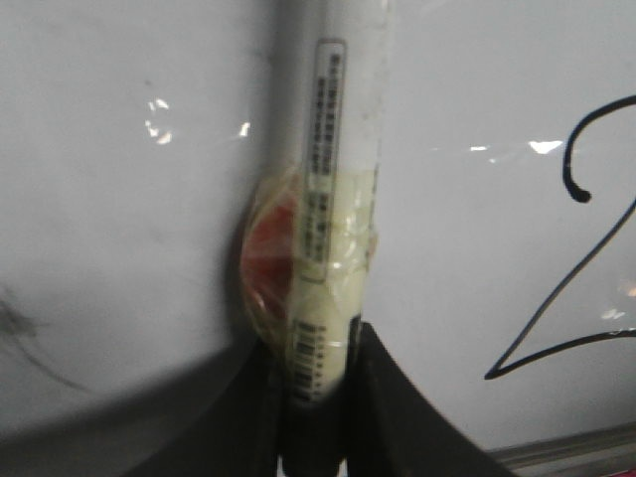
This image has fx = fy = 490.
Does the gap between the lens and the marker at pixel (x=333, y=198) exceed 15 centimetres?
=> No.
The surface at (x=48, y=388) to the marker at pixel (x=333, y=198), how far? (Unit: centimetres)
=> ~7.0 centimetres
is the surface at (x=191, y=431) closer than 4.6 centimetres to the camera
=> No.
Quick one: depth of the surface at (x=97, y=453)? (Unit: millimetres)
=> 107 millimetres from the camera.
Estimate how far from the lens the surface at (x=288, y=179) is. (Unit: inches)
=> Depth: 3.6 inches.
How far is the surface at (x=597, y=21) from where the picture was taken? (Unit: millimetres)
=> Its depth is about 112 millimetres.
